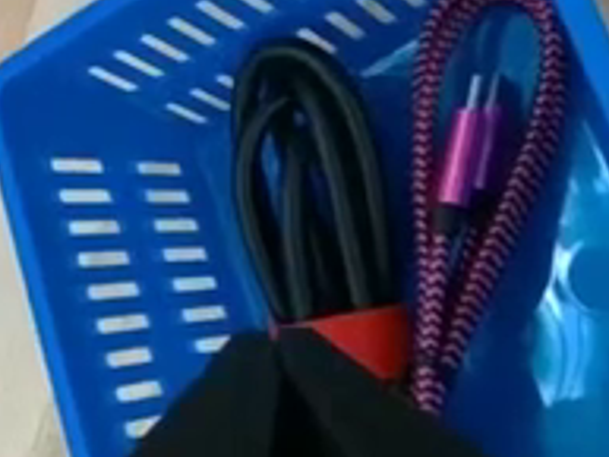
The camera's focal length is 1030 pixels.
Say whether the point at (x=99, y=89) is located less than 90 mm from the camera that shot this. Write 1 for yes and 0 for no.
0
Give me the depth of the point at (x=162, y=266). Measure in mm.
217 mm.
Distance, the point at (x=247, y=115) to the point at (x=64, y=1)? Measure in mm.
87 mm.
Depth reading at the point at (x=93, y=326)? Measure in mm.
198 mm.
